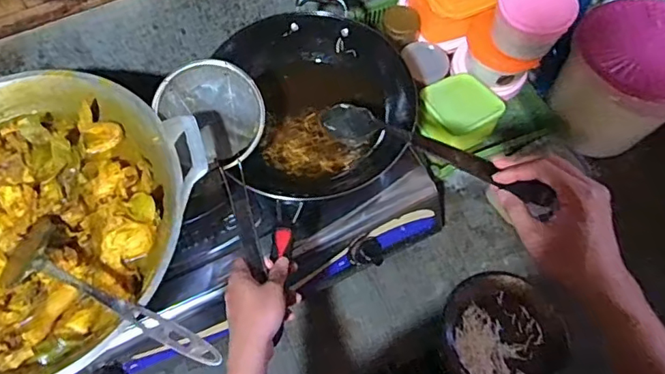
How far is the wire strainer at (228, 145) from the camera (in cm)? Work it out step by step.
Edges: (155, 92), (265, 274)
Real size ≈ 28.0 cm
Size in the image = sqrt((265 - 155)^2 + (274 - 92)^2) = 213 px
Focal length ≈ 530 px
Depth = focal length * real size / size in the image = 530 * 28.0 / 213 = 69.7 cm
